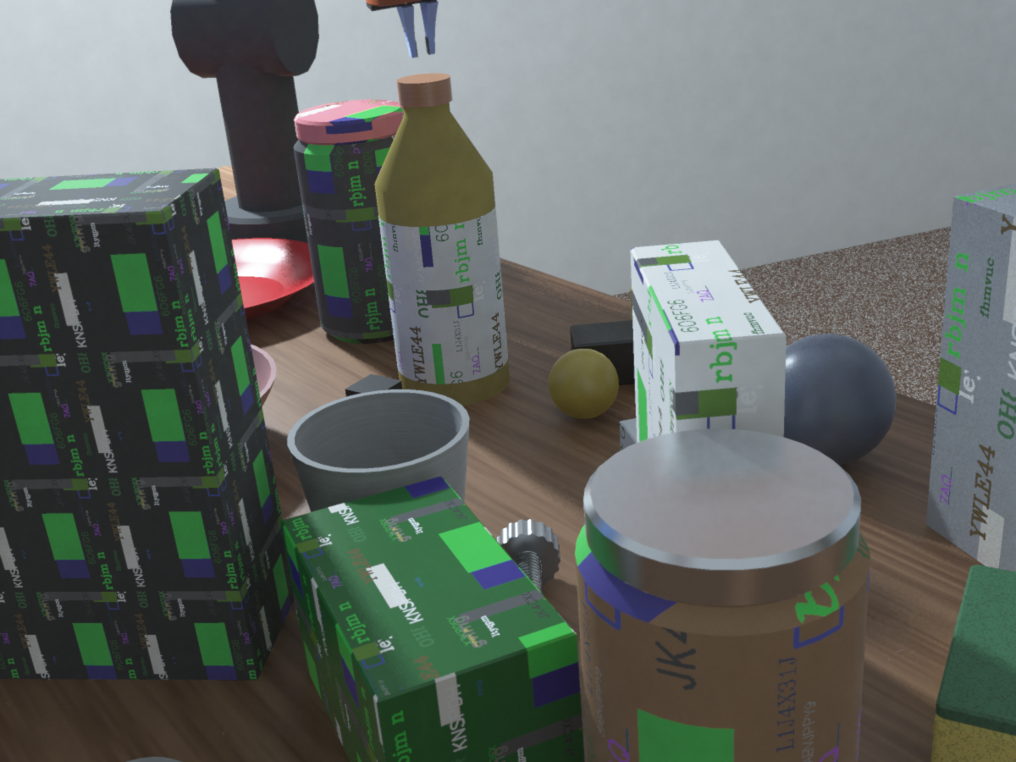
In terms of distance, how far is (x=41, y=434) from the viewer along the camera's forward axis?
0.429 metres

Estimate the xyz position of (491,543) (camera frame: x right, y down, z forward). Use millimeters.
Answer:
(-6, 58, 416)

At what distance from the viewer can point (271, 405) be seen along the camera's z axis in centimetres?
71.1

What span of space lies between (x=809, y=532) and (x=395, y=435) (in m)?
0.259

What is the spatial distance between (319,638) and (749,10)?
10.242ft

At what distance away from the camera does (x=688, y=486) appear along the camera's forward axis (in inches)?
13.08

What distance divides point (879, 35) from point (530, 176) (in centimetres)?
114.6

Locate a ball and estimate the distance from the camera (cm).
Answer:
(837,396), 55.2 cm

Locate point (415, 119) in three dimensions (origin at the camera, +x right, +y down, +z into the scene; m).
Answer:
(-0.051, -0.145, 0.642)

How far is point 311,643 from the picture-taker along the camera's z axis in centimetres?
44.3

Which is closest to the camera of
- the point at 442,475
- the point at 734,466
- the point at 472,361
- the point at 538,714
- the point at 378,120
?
the point at 734,466

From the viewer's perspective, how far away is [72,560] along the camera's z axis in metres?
0.452

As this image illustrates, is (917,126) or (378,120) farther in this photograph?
(917,126)

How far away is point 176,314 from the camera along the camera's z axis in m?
0.403

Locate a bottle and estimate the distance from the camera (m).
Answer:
(441, 251), 0.650 m

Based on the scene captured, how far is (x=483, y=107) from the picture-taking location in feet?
10.072

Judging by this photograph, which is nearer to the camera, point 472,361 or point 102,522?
point 102,522

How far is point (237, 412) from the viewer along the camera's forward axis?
0.453 meters

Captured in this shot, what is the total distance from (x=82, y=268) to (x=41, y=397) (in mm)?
55
